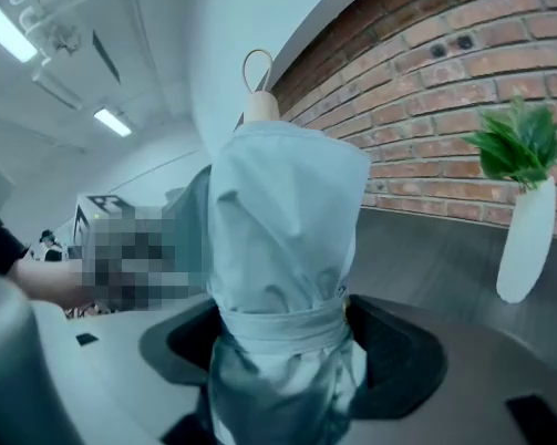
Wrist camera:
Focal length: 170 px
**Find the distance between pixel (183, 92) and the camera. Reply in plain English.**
The range from the camera to pixel (183, 92) is 253.8 centimeters.

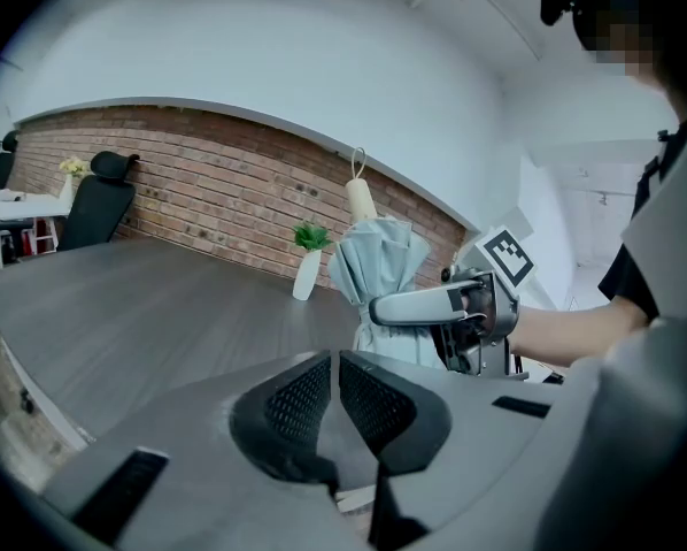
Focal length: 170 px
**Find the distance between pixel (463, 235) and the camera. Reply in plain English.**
The range from the camera to pixel (463, 235) is 113.3 centimeters.

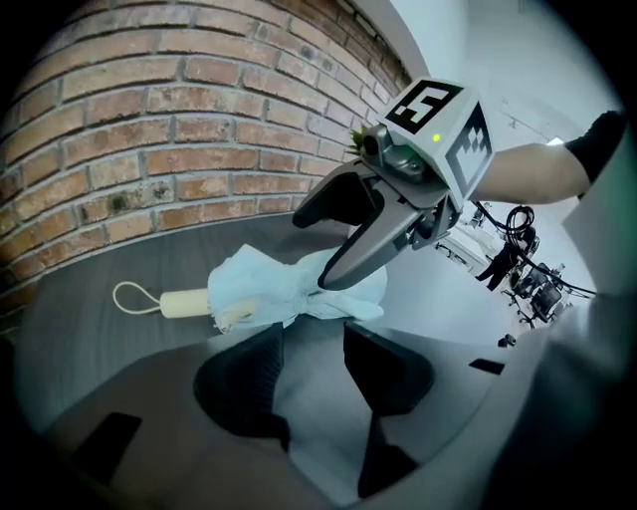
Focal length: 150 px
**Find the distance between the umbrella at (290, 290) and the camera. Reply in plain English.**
The range from the camera to the umbrella at (290, 290) is 16.4 centimeters.

